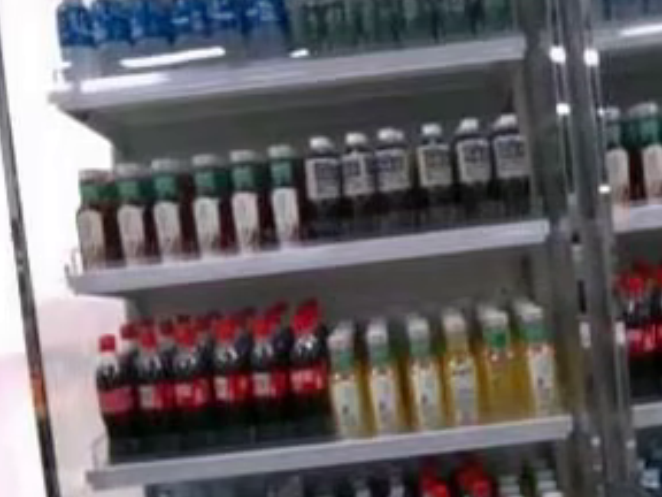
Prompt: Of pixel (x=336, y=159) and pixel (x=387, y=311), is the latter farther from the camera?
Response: yes

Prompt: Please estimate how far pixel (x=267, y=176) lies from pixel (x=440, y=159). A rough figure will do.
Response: 1 ft

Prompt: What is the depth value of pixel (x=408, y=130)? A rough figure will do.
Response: 6 ft

